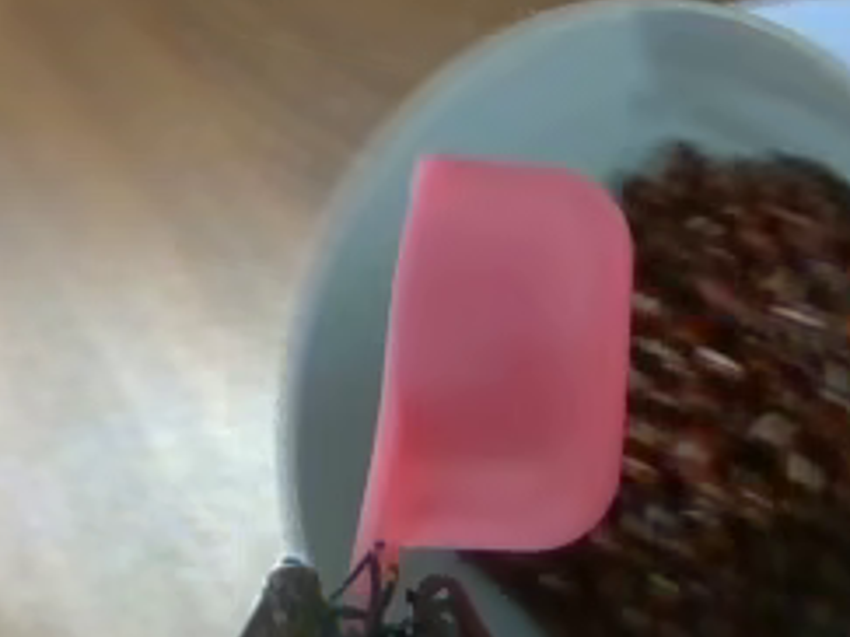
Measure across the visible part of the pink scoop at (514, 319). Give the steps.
Actual size ≈ 3.6 cm
Edges: (482, 548), (536, 167)
Size in the image = √((536 − 482)² + (548 − 167)²) = 385 px
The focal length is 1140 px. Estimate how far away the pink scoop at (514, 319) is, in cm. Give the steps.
Distance = focal length × actual size ÷ size in the image = 1140 × 3.6 ÷ 385 = 10.7 cm
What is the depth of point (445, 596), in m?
0.086
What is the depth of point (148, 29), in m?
0.443
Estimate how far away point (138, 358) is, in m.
0.394
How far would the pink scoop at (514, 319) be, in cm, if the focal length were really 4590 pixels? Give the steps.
Distance = focal length × actual size ÷ size in the image = 4590 × 3.6 ÷ 385 = 42.9 cm
